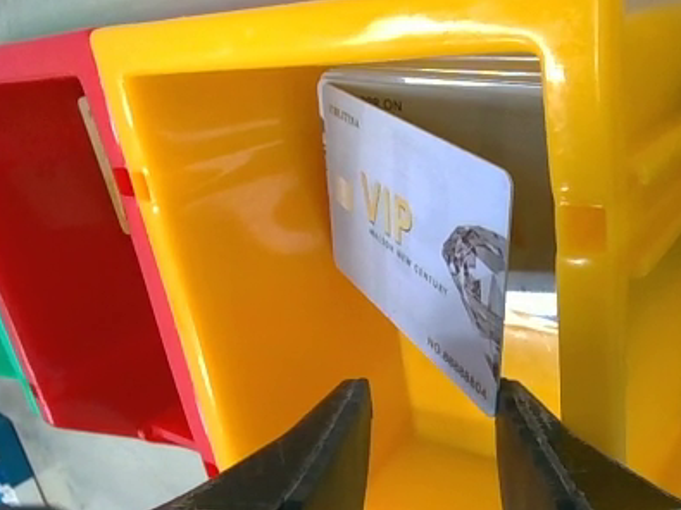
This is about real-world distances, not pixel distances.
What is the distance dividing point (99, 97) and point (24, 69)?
33mm

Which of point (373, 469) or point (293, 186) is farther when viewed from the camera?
point (373, 469)

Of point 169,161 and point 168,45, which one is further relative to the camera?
point 169,161

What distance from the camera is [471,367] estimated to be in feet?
0.447

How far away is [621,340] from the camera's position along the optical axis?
0.101 metres

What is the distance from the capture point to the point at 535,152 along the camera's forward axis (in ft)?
0.492

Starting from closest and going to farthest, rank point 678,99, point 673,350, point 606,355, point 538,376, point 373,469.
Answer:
point 606,355, point 678,99, point 673,350, point 538,376, point 373,469

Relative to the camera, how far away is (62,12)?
12.43 inches

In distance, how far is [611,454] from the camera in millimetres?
108

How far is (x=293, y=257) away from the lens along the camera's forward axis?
0.198m

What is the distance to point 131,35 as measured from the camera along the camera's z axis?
5.97 inches

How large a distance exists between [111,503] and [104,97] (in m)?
0.450

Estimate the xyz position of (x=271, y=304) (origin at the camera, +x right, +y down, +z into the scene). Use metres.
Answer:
(-0.019, 0.014, 0.194)

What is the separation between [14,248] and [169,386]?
0.089m

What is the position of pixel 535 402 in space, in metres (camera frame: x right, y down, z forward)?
(0.036, 0.027, 0.120)

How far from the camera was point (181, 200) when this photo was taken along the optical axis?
172mm

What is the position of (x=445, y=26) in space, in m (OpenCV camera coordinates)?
(0.015, -0.033, 0.100)

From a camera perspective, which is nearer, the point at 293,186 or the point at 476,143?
the point at 476,143

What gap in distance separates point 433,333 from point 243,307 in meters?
0.059

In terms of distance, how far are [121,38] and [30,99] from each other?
0.416 ft

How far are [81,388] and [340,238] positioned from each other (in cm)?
15.1

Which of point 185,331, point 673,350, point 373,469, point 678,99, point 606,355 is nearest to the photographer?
point 606,355

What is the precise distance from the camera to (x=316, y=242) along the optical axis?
0.669 feet
